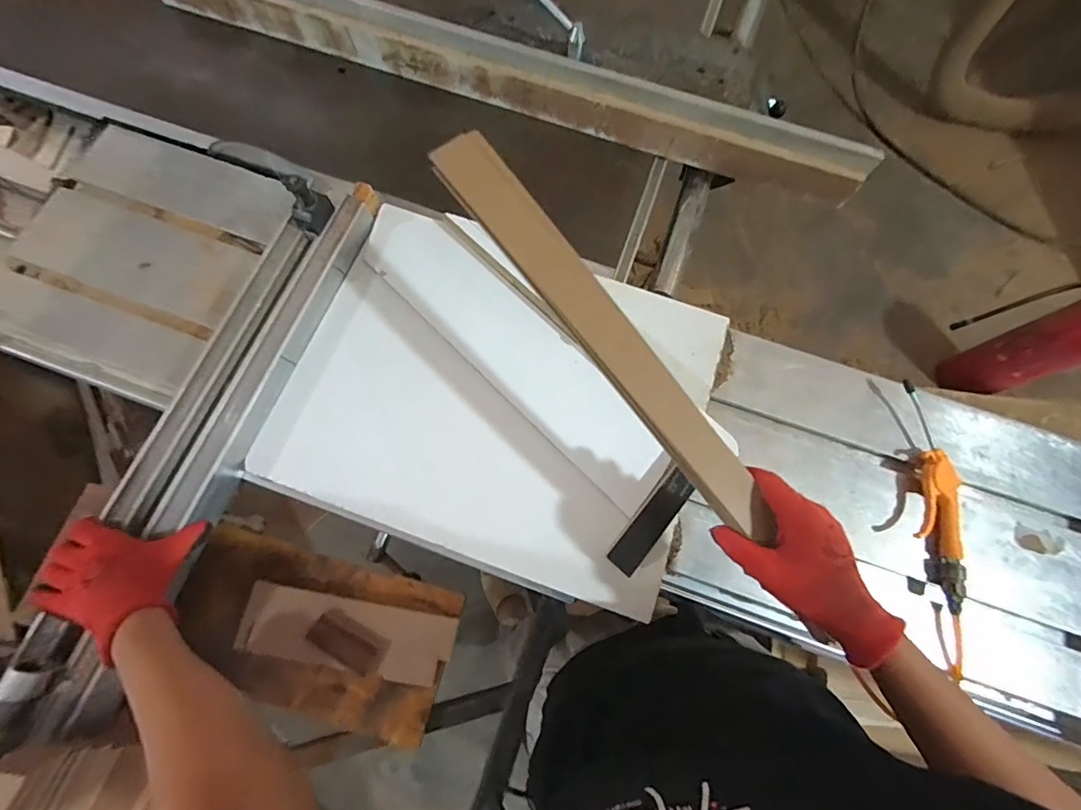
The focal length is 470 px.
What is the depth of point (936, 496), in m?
0.596
